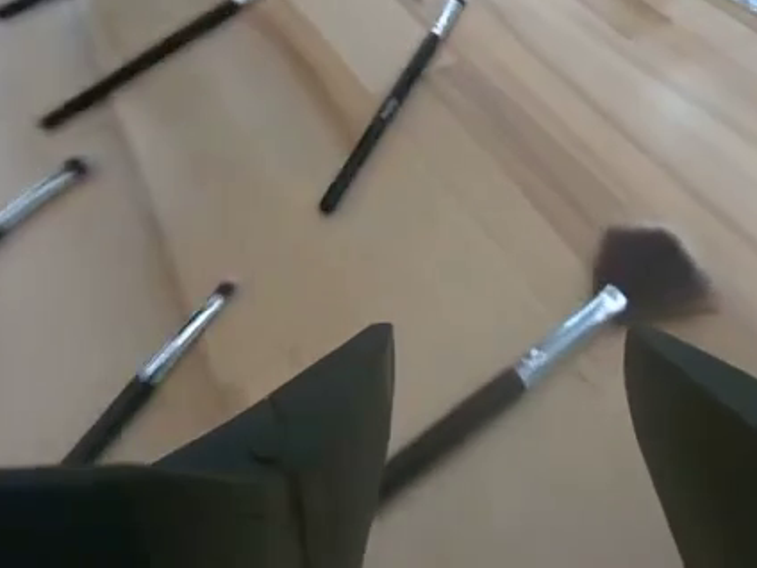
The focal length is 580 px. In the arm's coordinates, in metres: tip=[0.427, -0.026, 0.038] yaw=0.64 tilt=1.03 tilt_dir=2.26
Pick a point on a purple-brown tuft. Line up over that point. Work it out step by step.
Purple-brown tuft: pixel (648, 265)
Spot straight below the gripper: (514, 445)
Offset right in the picture ≈ 0.045 m
Offset up in the picture ≈ 0.056 m
Picture right, in the arm's axes = (cos(yaw), sin(yaw)) = (cos(0.64), sin(0.64)) = (0.802, 0.597)
Picture up, in the arm's axes = (-sin(yaw), cos(yaw)) = (-0.597, 0.802)
Move = offset right * picture right + offset up * picture up = 0.045 * (0.802, 0.597) + 0.056 * (-0.597, 0.802) = (0.003, 0.072) m
Target = tip + move = (0.427, -0.026) + (0.003, 0.072) = (0.430, 0.046) m
Distance to move = sqrt(0.003^2 + 0.072^2) = 0.072 m
Lined up before moving (within 0.02 m)? 0.072 >= 0.02, so no
